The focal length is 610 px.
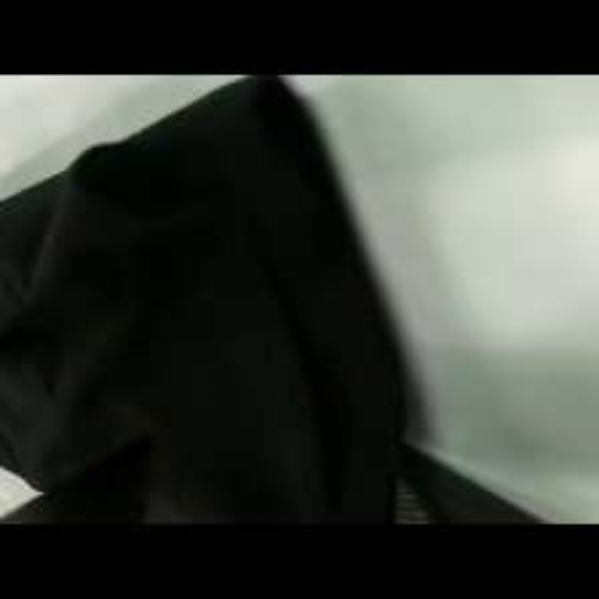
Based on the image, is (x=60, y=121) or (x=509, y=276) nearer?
(x=509, y=276)

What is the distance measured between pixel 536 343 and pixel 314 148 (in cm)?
6.8

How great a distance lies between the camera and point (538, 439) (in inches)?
5.81

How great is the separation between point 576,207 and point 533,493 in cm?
7.7

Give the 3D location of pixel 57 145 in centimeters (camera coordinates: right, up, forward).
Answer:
(-7.2, 6.6, 21.7)

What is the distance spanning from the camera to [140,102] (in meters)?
0.179

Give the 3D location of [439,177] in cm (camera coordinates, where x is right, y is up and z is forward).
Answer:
(3.8, 3.3, 13.0)

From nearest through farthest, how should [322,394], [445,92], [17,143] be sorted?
1. [445,92]
2. [322,394]
3. [17,143]

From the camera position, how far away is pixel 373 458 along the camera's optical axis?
6.92 inches

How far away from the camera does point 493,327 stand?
14.0 centimetres

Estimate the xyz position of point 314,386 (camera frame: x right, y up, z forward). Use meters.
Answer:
(0.015, -0.015, 0.170)

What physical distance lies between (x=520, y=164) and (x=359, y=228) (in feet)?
0.137

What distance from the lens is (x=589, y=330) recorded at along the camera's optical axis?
0.125 meters

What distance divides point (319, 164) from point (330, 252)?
0.022 meters

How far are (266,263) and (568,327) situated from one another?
7.4 cm

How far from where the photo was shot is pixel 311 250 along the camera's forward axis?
15.8 cm

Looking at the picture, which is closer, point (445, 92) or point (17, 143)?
point (445, 92)

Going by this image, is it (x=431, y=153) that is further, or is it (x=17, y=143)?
(x=17, y=143)

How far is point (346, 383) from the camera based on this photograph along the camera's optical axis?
168 millimetres

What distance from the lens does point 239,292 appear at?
16.8 centimetres

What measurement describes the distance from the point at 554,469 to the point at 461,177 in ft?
0.246

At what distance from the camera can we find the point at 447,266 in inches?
5.49

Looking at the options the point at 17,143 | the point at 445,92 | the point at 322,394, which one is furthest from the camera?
the point at 17,143
